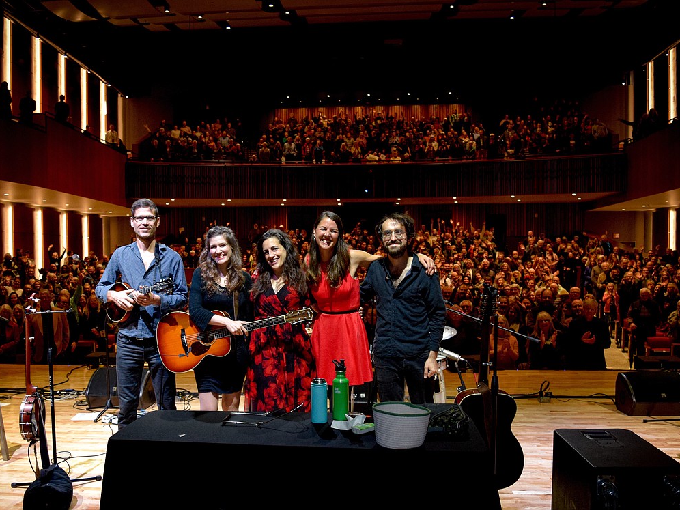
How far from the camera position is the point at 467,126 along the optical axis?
15426mm

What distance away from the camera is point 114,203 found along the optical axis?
1371 cm

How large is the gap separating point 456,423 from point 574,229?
17.3 metres

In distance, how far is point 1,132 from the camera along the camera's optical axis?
29.8ft

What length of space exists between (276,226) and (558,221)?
9.27 meters

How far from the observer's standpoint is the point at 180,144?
14.8 m

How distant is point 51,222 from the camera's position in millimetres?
15236

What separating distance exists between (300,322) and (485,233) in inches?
498

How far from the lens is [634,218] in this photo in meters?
17.5

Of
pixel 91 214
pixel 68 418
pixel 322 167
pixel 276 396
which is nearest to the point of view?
pixel 276 396

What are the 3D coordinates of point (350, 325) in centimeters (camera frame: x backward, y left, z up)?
(-298, -6, -39)

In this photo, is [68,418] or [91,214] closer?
[68,418]

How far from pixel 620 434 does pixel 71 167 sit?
11742 millimetres

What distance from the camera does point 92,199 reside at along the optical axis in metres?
12.6

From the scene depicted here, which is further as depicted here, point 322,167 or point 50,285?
point 322,167

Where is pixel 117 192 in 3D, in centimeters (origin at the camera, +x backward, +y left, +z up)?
(-1394, 573, 161)

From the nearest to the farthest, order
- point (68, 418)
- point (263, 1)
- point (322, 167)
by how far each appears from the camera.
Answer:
1. point (68, 418)
2. point (263, 1)
3. point (322, 167)

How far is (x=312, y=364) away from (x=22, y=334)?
5.83 metres

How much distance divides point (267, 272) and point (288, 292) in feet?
0.59

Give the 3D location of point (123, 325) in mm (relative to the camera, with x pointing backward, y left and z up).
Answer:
(-3063, 1221, -398)

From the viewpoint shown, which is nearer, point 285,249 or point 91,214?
point 285,249

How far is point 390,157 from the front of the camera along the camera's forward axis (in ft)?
47.7

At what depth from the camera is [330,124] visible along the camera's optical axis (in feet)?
53.0
